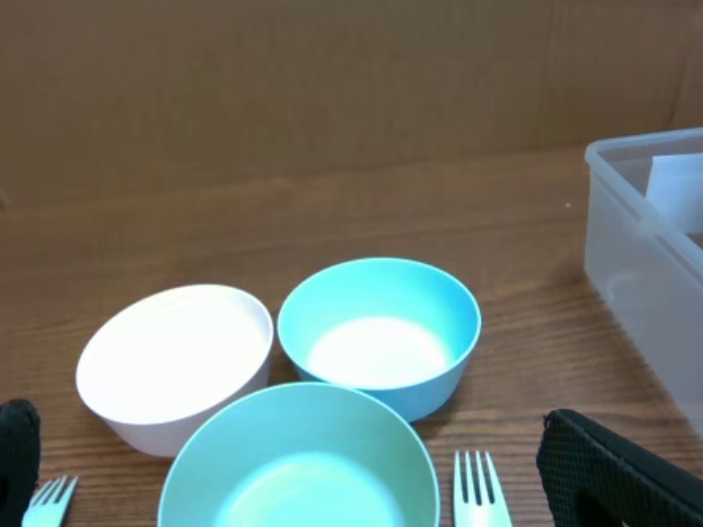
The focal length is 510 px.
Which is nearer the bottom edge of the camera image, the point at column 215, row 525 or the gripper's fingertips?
The point at column 215, row 525
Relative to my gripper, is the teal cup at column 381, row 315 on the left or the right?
Right
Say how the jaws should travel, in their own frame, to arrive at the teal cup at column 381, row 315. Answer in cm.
Right 6.3 centimetres, down 13.6 centimetres, forward 24.0 centimetres
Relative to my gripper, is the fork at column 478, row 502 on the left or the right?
Right
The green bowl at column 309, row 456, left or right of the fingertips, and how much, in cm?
Right 0.9 centimetres
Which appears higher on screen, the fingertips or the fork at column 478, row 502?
The fingertips
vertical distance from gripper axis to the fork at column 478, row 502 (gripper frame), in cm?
Down 14.7 centimetres
